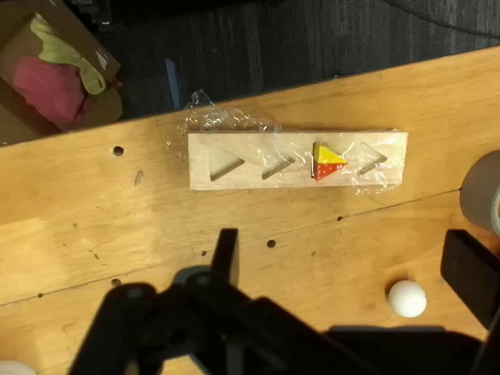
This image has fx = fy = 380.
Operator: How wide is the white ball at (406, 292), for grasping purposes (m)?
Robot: 0.039m
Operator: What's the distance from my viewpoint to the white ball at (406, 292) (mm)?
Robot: 420mm
